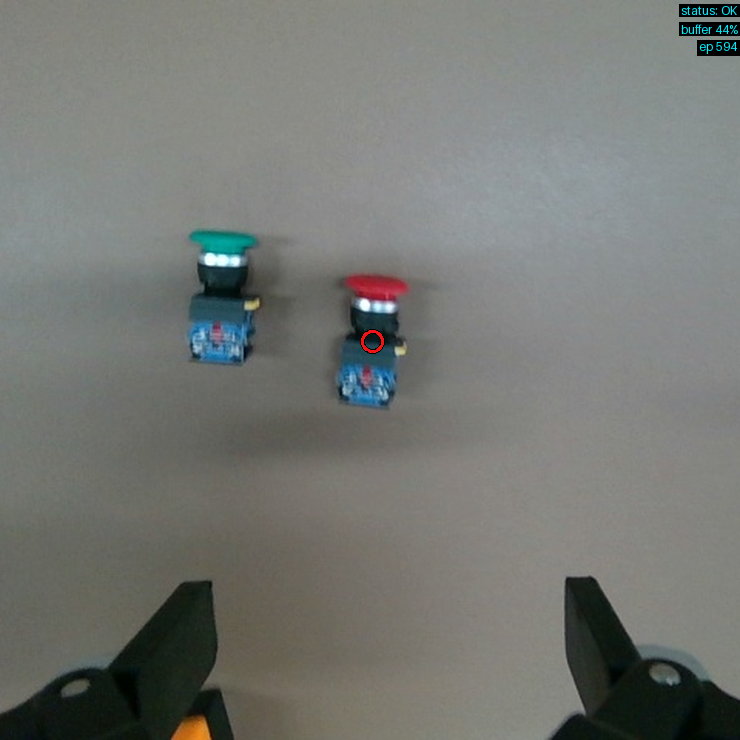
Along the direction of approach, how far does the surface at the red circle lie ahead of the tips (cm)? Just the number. 21.1
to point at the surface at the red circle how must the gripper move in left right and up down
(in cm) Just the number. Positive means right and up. (-2.2, 5.5)
